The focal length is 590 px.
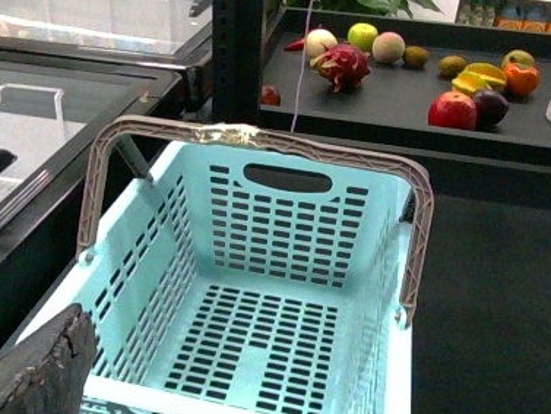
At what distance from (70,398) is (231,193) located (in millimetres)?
633

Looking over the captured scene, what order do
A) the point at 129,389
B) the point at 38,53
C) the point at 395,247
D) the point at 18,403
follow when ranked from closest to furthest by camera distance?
the point at 18,403 → the point at 129,389 → the point at 395,247 → the point at 38,53

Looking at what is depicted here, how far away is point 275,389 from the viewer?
0.636 metres

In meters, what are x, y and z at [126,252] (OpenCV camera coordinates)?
(-0.141, 0.041, 0.558)

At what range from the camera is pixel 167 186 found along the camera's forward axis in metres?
0.655

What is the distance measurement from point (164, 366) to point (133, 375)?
64 millimetres

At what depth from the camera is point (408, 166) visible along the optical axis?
1.470 ft

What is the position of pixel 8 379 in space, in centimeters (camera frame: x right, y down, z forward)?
(-3.5, 2.2, 7.6)

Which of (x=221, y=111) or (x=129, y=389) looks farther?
(x=221, y=111)

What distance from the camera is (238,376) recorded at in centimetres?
64.7

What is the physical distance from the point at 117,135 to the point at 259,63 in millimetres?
574

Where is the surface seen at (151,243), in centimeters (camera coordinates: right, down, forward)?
(-13.0, 3.6, 61.8)

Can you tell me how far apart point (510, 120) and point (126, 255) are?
40.35 inches

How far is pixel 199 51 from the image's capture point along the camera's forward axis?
1091mm

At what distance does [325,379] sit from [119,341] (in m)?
0.237

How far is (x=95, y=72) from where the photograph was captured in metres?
0.980

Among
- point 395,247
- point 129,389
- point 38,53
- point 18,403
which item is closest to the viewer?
point 18,403

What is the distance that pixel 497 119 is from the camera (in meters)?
1.254

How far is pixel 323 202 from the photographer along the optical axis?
27.99 inches

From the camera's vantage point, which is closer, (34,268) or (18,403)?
(18,403)

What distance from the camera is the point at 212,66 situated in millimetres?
997

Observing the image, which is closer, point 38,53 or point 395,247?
point 395,247

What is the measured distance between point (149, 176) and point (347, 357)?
0.976 ft
